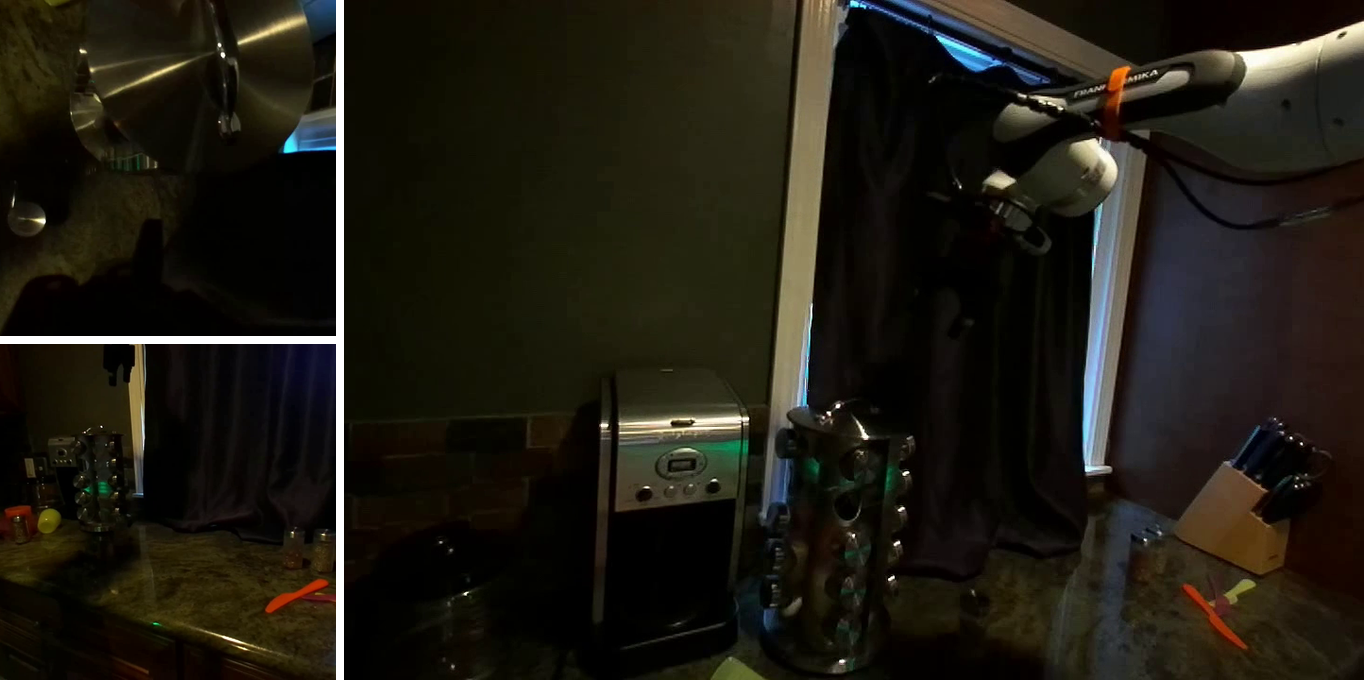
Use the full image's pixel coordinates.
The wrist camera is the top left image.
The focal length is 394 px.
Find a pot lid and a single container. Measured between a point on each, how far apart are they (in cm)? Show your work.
Pot lid: pixel (168, 90), depth ≈ 29.0 cm
Single container: pixel (27, 218), depth ≈ 49.0 cm
Difference in the image plane ≈ 21.6 cm
Depth difference = 49.0 - 29.0 = 20.0 cm
Total distance = √(difference in the image plane² + depth difference²) = √(21.6² + 20.0²) = 29.4 cm
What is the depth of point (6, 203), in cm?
56.9
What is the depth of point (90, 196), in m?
0.609
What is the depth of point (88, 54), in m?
0.277
